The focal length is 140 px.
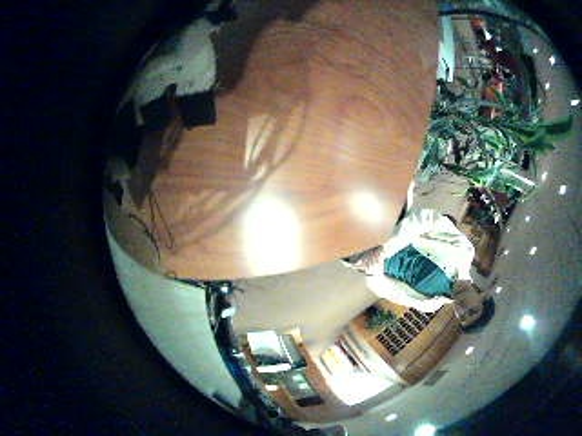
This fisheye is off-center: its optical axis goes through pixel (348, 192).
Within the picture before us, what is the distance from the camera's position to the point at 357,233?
0.20 meters

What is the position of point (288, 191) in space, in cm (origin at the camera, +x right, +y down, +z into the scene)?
(-5.5, 0.0, 11.8)

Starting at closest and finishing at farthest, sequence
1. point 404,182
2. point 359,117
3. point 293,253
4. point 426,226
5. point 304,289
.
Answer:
point 359,117 → point 293,253 → point 404,182 → point 426,226 → point 304,289

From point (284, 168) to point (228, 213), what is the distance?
0.215 feet

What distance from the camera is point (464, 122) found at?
34.4 cm

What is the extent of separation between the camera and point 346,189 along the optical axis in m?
0.15

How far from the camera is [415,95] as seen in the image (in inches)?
5.97

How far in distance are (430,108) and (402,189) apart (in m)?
0.14

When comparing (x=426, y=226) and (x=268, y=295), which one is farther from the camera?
(x=268, y=295)

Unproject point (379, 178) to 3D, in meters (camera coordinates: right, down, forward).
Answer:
(0.040, -0.017, 0.175)

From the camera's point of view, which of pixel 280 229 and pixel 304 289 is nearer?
pixel 280 229

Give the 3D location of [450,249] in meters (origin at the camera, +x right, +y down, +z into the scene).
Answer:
(0.466, 0.266, 0.507)

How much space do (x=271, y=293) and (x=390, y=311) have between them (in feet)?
12.73

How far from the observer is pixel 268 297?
3.740 ft

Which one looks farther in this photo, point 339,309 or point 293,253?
point 339,309

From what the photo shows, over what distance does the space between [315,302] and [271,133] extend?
2336 mm

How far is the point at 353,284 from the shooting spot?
1.97 m

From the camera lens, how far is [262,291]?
3.528 feet

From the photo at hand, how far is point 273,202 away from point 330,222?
0.07m

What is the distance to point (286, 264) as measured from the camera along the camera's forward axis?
14.8 centimetres

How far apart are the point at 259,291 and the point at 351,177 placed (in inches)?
66.19

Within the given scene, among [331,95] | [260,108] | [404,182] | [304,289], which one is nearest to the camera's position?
[260,108]

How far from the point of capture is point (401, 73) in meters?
0.13
